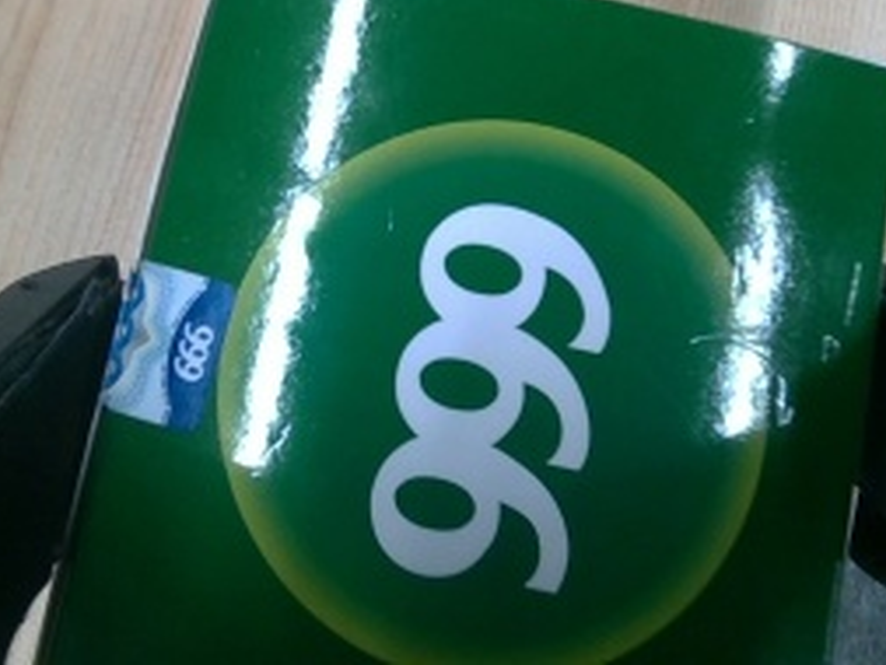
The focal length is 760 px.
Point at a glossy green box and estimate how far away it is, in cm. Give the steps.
Position in the image: (523, 197)
Opposite edges: (151, 296), (858, 419)
Apparent size = √((858 - 151)² + (419 - 296)²) = 718 px
Actual size ≈ 6.7 cm
Distance from the camera = focal length × actual size / apparent size = 760 × 6.7 / 718 = 7.1 cm
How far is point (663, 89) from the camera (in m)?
0.08
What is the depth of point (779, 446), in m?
0.07
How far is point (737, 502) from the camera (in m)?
0.07
